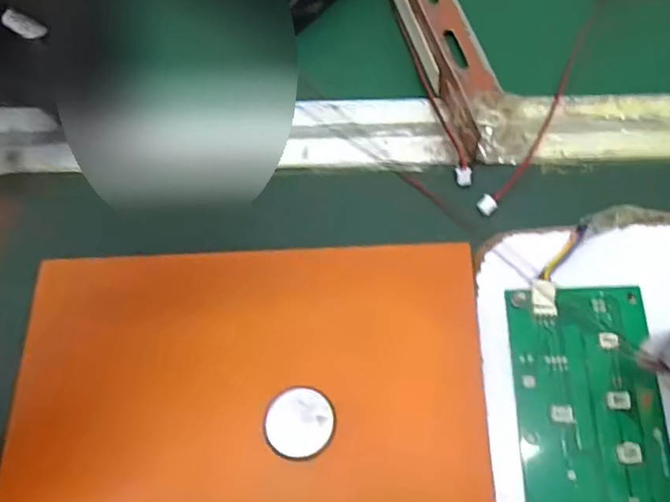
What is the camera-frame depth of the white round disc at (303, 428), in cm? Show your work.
Edge pixels: (299, 386), (299, 461)
Real span across the line of sight ≈ 3.2 cm
Span in the image = 461 − 386 = 75 px
Focal length ≈ 630 px
Depth = focal length × real span / span in the image = 630 × 3.2 / 75 = 26.9 cm
